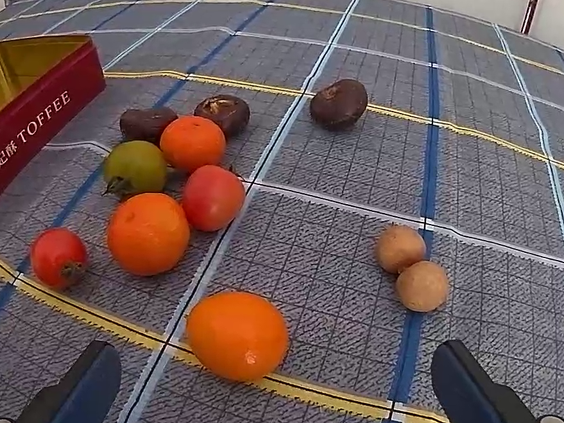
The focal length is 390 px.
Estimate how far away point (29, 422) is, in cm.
6.2
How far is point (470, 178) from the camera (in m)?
0.239
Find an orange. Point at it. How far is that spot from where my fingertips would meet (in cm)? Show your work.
Where the fingertips would meet: at (280, 340), depth ≈ 12.9 cm
Orange: at (149, 232), depth ≈ 17.2 cm
Ahead = object depth - fingertip depth = 17.2 - 12.9 = 4.3 cm
Right of the fingertips ≈ -5.9 cm
Down from the fingertips ≈ -3.6 cm
Distance = √(ahead² + right² + down²) = √(4.3² + (-5.9)² + (-3.6)²) = 8.1 cm
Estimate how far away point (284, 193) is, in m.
0.228
